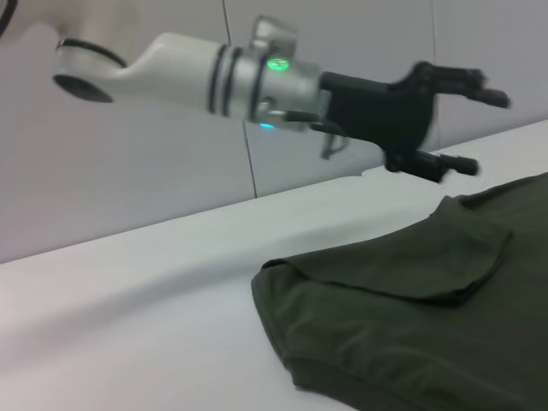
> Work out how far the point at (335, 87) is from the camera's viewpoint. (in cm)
~45 cm.
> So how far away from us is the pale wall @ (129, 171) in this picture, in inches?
~30 in.
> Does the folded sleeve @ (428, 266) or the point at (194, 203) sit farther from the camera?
The point at (194, 203).
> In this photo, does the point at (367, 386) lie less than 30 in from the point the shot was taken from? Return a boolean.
True
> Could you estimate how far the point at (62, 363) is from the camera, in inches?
~17 in.
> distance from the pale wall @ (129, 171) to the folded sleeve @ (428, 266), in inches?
~18 in.
